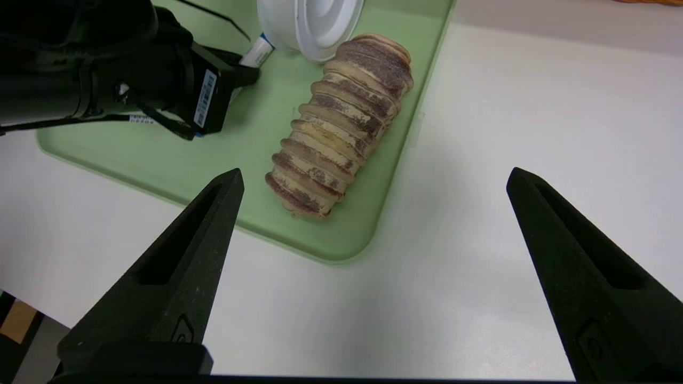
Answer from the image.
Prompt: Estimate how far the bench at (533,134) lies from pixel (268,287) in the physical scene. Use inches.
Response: 9.5 in

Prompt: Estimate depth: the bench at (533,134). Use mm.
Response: 262 mm

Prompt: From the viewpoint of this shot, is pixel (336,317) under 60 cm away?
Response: yes

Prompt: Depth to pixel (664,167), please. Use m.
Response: 0.238 m

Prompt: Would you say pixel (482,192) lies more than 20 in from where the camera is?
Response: no

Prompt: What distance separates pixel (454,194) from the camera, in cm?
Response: 26.6 cm

